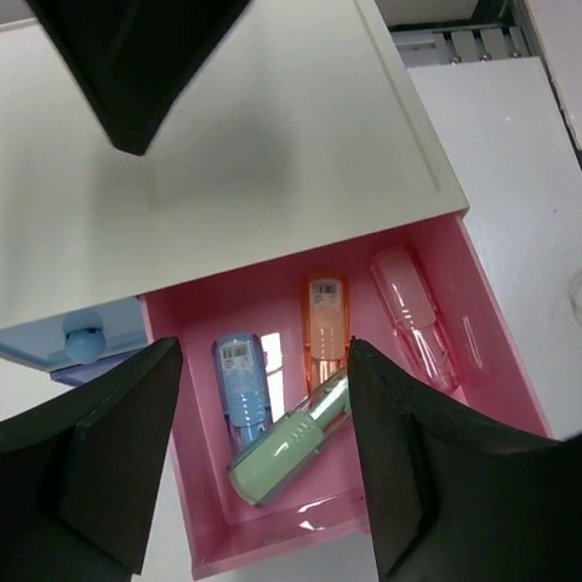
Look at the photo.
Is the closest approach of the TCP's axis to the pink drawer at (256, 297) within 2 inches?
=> No
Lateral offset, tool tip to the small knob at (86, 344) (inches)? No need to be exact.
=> 3 left
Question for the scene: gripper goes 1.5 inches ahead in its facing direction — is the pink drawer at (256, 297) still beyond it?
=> Yes
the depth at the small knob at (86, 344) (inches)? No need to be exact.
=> 9
